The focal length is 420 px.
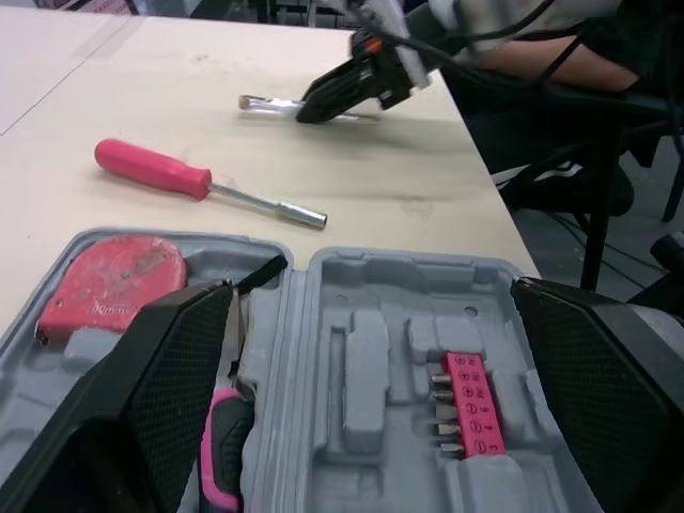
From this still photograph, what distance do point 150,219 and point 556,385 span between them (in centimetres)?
25.8

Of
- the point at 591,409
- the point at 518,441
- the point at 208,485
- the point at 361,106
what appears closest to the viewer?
the point at 591,409

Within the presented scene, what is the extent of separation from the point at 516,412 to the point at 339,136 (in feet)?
0.846

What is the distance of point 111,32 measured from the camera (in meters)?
0.521

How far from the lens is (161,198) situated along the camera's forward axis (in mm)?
288

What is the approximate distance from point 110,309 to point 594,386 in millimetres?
197

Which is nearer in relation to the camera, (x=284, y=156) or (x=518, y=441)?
(x=518, y=441)

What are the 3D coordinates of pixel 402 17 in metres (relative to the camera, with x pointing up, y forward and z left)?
(0.168, 0.292, -0.043)

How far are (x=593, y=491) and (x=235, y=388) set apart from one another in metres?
0.140

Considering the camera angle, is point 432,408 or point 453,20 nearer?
point 432,408

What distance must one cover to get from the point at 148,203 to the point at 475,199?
0.764ft

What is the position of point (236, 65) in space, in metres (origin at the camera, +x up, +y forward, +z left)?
(0.211, 0.459, 0.116)

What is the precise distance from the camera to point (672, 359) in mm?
61

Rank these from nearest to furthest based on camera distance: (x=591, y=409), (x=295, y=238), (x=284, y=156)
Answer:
(x=591, y=409)
(x=295, y=238)
(x=284, y=156)

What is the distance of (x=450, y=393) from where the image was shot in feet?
0.595

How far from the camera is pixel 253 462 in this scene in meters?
0.154

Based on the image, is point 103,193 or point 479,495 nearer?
point 479,495

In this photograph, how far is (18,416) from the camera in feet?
0.547

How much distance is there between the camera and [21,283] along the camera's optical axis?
22.6 centimetres

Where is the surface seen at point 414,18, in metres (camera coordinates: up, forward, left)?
(0.175, 0.304, -0.053)

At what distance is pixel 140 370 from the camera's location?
0.198 ft

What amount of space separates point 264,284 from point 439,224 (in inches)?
5.16

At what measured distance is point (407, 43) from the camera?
0.291 meters
